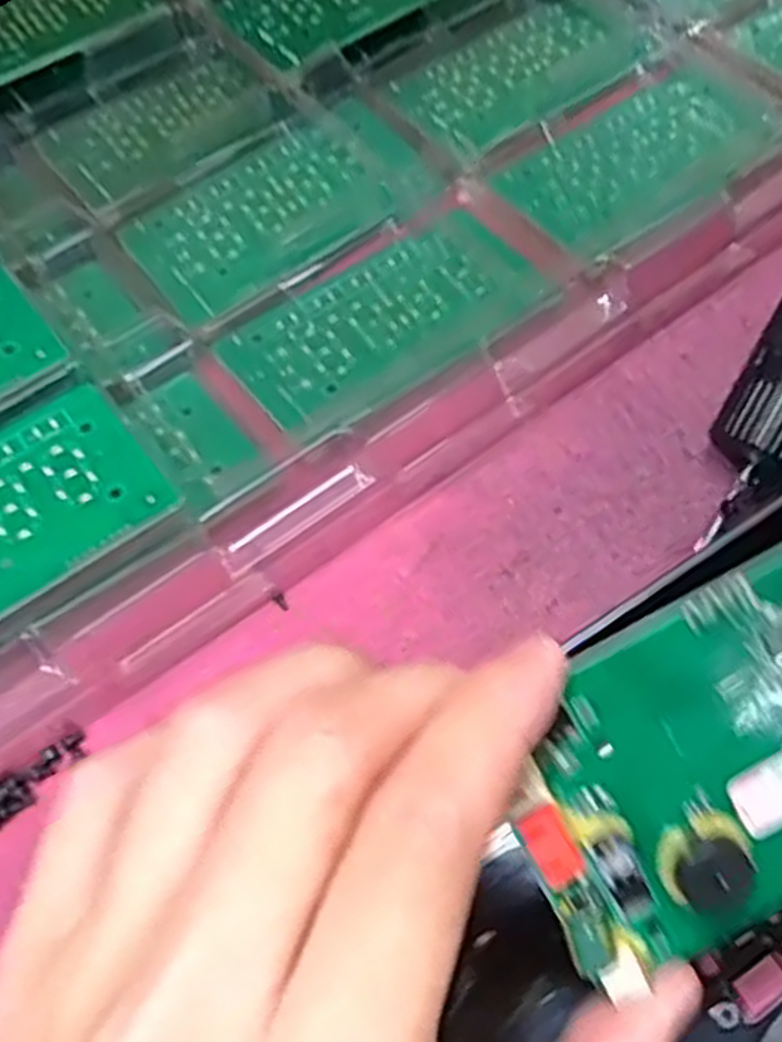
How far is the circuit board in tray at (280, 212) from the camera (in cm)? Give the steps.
Edge pixels: (151, 279), (402, 138)
Real size ≈ 10.4 cm
Size in pixels = √((402 - 151)² + (279 - 138)²) = 288 px
Focal length ≈ 990 px
Depth = focal length × real size / size in pixels = 990 × 10.4 / 288 = 35.8 cm
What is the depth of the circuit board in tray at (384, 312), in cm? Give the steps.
Edge pixels: (252, 395), (518, 255)
Real size ≈ 10.1 cm
Size in pixels = √((518 - 252)² + (395 - 255)²) = 301 px
Depth = focal length × real size / size in pixels = 990 × 10.1 / 301 = 33.2 cm
